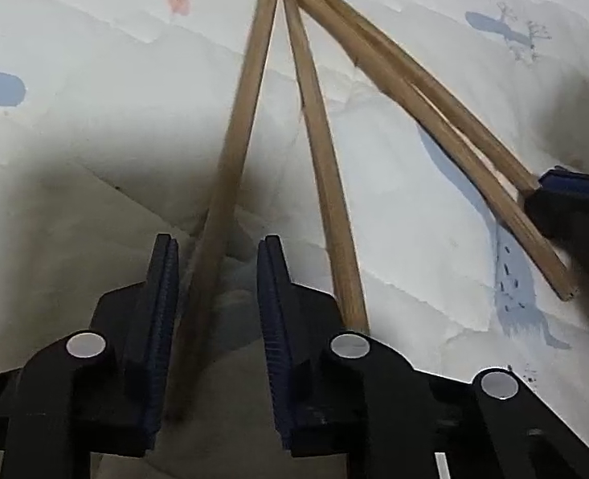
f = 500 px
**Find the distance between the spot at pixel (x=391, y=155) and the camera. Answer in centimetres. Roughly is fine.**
About 17 centimetres.

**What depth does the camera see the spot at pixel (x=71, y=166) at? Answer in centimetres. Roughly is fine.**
About 14 centimetres.

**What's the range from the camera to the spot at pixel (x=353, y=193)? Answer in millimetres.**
About 159 millimetres.

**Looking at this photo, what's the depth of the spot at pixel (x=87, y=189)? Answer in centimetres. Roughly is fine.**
About 14 centimetres.

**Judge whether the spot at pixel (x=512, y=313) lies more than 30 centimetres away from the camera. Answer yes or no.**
No.

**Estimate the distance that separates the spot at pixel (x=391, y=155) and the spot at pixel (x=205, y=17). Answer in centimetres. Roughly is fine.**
About 9 centimetres.

